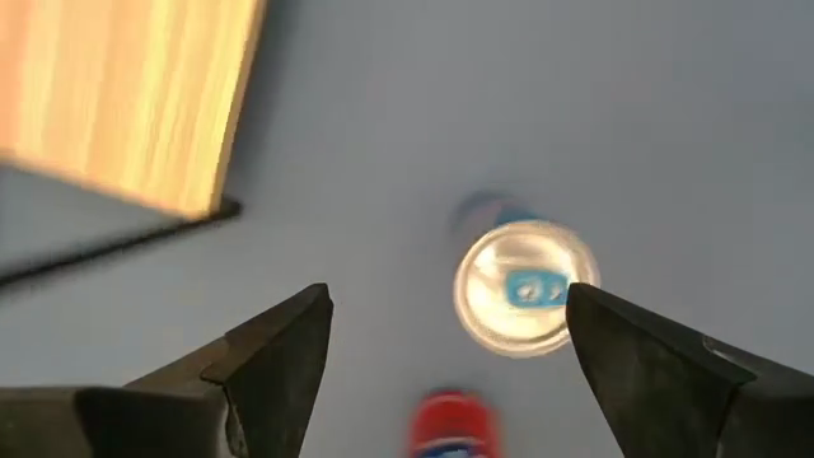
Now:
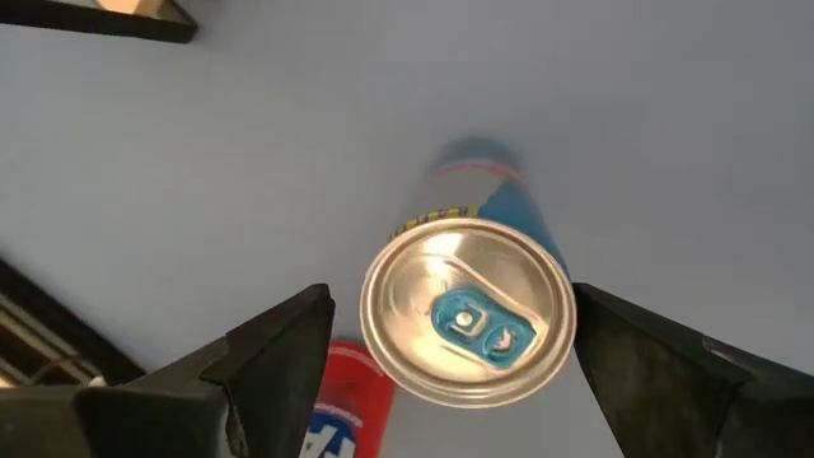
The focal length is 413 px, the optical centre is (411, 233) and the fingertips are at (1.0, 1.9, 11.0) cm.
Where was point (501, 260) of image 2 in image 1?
[526, 246]
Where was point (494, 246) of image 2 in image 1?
[516, 241]
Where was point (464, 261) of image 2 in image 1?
[505, 257]
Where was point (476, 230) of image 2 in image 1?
[500, 238]
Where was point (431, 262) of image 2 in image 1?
[486, 269]
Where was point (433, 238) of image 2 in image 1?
[478, 256]
